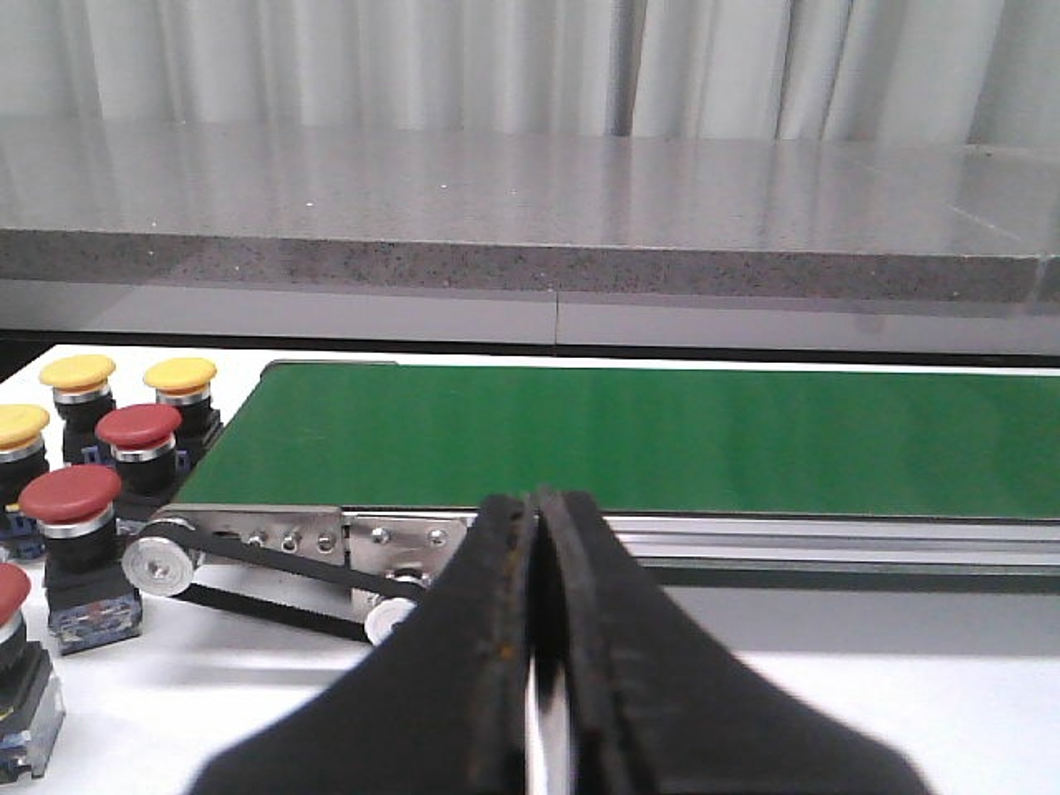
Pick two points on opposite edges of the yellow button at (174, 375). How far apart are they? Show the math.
Physical size ~ 3.7 cm
Edges: (144, 375), (214, 375)
Size in the image = 214 - 144 = 70 px
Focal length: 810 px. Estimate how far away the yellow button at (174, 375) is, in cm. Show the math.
Depth = focal length * physical size / size in the image = 810 * 3.7 / 70 = 42.8 cm
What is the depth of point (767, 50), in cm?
110.6
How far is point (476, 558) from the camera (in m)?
0.097
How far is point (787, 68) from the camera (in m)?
1.142
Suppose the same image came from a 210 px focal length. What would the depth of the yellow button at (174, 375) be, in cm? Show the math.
Depth = focal length * physical size / size in the image = 210 * 3.7 / 70 = 11.1 cm
